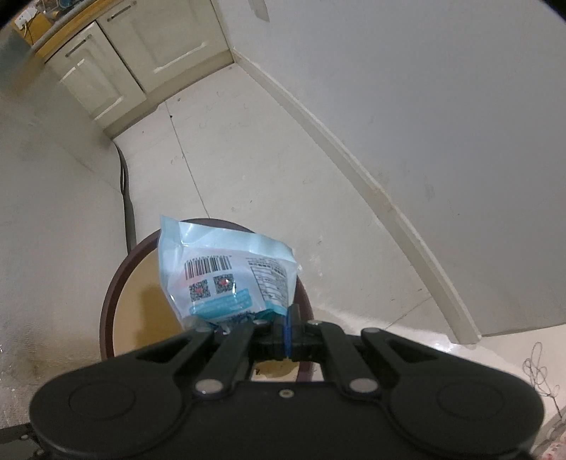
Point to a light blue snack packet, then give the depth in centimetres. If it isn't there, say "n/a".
(226, 276), 13.2 cm
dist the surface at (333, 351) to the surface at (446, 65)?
27.5 cm
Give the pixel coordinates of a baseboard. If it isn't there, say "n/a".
(389, 205)
